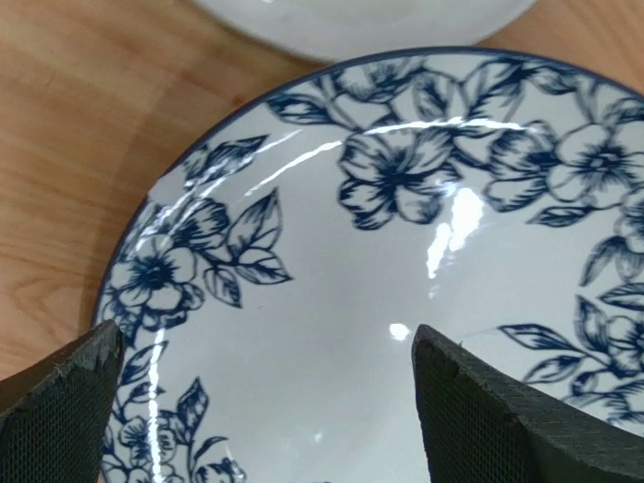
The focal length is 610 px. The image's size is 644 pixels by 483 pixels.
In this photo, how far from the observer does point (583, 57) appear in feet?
0.863

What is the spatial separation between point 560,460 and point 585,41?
229mm

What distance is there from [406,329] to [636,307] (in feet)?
0.229

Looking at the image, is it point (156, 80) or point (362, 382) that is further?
point (362, 382)

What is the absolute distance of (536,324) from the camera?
0.200 meters

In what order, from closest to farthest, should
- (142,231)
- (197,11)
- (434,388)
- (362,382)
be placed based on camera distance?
(434,388) → (142,231) → (197,11) → (362,382)

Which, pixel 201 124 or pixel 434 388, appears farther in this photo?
pixel 201 124

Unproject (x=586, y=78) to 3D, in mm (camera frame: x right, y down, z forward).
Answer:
(68, -42, 165)

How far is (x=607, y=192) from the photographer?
0.595ft

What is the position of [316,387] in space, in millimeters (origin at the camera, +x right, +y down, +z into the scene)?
(-2, 50, 207)

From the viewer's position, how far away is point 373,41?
205 millimetres

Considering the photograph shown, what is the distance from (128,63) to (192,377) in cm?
10.0

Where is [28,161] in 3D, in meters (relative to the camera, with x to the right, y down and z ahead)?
(-0.087, -0.024, 0.174)

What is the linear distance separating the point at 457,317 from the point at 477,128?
63mm

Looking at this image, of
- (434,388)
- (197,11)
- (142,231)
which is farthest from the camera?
(197,11)

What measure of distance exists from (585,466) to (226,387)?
142 mm

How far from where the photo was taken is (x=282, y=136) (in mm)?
168

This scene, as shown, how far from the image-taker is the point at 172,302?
18.1 centimetres

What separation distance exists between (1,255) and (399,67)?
0.417ft

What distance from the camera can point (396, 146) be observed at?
17.6cm

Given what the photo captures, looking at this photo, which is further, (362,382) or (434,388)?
(362,382)

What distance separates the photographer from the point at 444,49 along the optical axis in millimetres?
162

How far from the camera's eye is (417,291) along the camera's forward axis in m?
0.200
